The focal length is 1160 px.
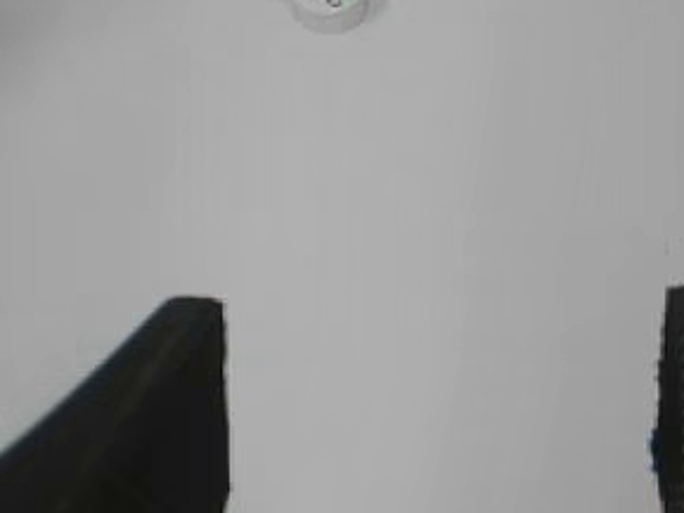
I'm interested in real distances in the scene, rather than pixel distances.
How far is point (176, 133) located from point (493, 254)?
0.131 metres

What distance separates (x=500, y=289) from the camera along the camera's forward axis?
0.404m

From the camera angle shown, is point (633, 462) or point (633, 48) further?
point (633, 48)

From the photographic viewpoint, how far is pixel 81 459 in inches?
3.55

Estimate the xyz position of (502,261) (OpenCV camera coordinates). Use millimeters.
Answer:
(57, 2, 411)

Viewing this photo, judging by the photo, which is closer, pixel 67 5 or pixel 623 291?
pixel 623 291

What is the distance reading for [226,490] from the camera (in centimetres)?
12.4

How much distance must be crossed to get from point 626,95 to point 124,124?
0.196m

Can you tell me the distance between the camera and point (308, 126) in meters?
0.448

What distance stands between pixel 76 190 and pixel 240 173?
0.193 ft

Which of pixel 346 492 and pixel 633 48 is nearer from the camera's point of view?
pixel 346 492

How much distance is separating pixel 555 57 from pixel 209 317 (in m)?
0.372

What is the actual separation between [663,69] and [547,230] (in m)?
0.094

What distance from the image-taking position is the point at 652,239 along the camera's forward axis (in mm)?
412

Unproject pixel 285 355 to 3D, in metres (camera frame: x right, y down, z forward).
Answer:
(-0.018, 0.033, 0.396)

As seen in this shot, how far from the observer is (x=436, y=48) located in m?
0.467

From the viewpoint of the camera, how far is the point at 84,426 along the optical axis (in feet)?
0.310

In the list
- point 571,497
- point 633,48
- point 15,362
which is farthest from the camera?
point 633,48

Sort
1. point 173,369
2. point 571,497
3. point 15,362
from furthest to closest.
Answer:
point 15,362 → point 571,497 → point 173,369

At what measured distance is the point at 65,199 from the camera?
0.436m

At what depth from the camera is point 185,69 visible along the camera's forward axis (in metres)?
0.467

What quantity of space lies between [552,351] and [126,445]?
0.312 meters

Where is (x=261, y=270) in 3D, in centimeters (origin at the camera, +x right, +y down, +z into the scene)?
(-2.8, 0.5, 41.5)
